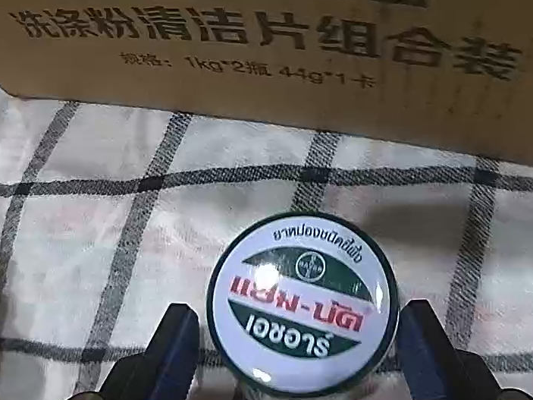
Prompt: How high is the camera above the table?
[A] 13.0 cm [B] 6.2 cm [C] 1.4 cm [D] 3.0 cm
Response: A

